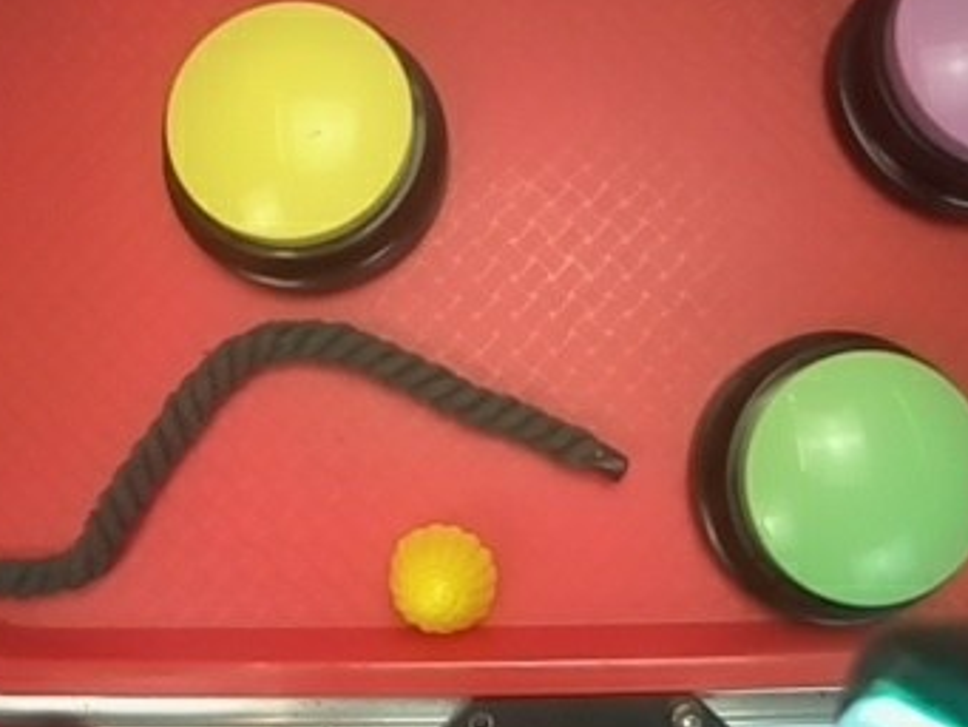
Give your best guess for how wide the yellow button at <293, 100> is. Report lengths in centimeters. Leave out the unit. 7.0
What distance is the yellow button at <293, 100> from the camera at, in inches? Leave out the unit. 10.1
